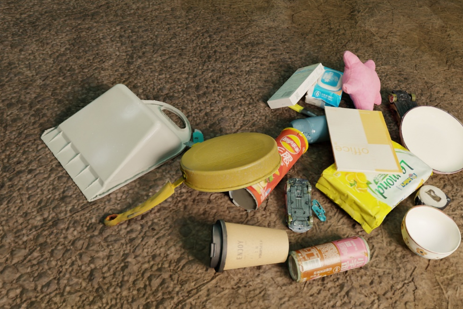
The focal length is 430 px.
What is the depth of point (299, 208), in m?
0.865
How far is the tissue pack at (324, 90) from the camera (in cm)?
114.3
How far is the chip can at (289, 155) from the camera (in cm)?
91.5
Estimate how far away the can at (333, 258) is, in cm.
79.4
